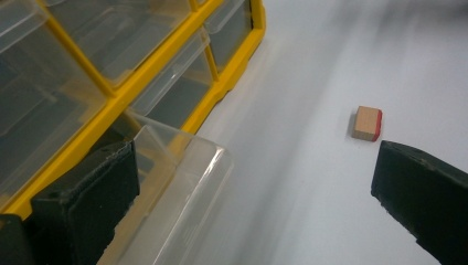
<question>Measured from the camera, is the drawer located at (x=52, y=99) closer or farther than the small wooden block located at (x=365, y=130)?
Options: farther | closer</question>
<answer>closer</answer>
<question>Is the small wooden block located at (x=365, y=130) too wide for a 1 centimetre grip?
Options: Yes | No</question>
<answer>Yes</answer>
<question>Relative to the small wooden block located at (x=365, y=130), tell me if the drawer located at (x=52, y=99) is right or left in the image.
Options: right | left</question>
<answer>left</answer>
